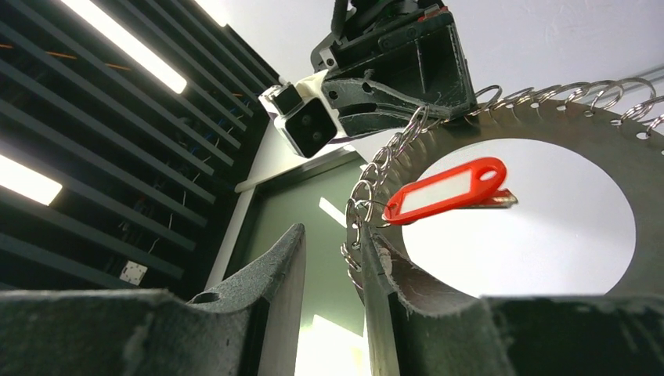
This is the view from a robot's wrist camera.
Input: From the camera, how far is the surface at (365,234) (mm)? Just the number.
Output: 137
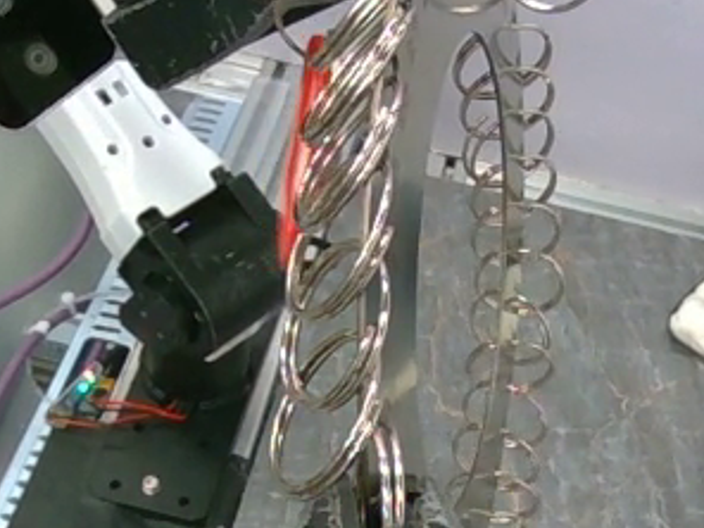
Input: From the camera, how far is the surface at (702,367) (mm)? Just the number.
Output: 682
